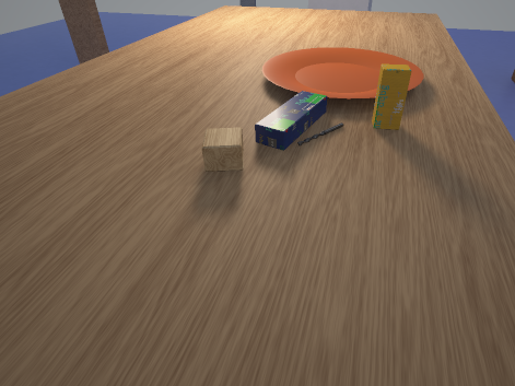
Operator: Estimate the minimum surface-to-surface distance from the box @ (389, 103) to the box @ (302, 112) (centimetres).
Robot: roughly 5.8 cm
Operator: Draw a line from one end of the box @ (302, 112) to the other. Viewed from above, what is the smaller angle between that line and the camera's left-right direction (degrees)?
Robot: roughly 57°
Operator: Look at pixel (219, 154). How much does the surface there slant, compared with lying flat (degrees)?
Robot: roughly 90°
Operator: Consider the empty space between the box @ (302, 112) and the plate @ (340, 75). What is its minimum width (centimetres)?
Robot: roughly 0.5 cm
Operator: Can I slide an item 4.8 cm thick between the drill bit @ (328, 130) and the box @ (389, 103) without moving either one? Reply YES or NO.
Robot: NO
